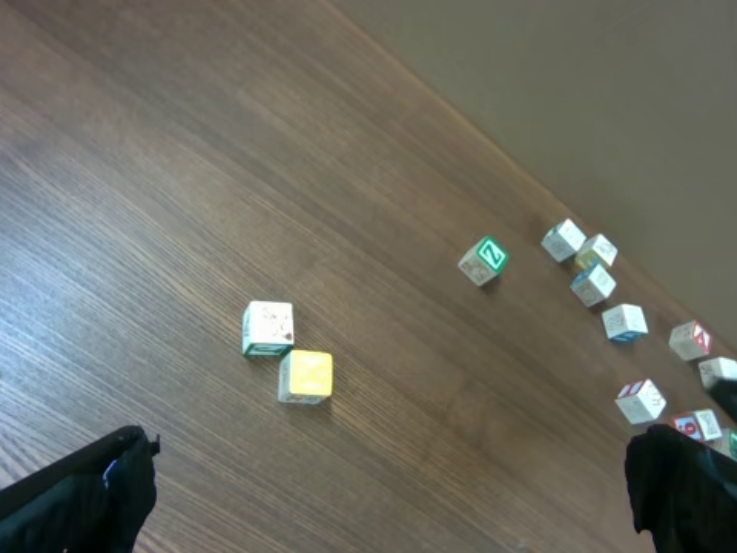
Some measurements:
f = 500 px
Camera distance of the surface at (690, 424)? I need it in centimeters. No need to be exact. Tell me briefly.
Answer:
49 centimetres, roughly.
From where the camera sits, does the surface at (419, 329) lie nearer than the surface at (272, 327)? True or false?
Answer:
false
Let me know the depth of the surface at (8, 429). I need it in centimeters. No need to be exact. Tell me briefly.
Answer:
Somewhere near 29 centimetres.
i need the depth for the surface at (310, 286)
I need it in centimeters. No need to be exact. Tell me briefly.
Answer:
About 41 centimetres from the camera.
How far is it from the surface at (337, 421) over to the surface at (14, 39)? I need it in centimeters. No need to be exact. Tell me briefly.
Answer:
Looks like 38 centimetres.
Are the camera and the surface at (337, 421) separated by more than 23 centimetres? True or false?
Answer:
true
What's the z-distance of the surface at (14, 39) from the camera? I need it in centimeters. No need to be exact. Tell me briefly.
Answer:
Looks like 39 centimetres.
